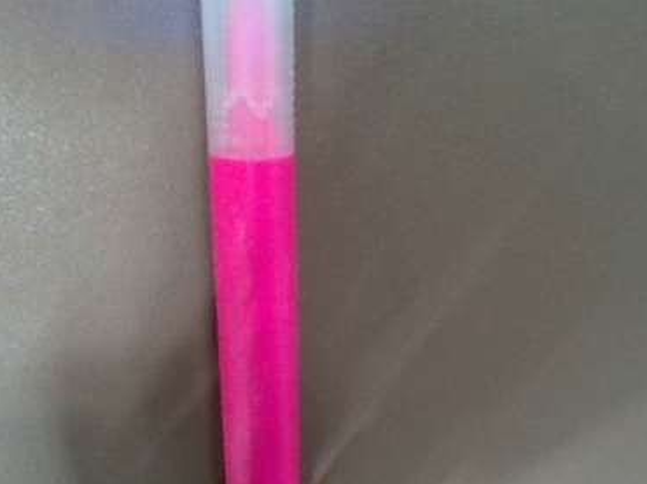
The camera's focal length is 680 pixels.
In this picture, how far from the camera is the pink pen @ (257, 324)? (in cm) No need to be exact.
Around 13 cm
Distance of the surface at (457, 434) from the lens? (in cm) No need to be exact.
Around 15 cm
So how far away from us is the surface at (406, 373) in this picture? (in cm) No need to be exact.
Around 14 cm
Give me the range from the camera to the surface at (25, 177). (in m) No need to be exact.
Around 0.12 m
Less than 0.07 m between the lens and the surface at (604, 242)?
Nope
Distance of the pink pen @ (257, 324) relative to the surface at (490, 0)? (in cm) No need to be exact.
Around 7 cm
